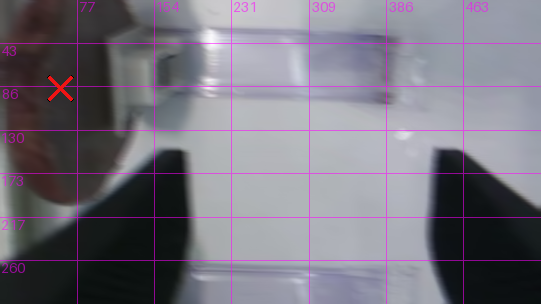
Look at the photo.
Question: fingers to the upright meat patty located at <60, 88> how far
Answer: 0.114 m

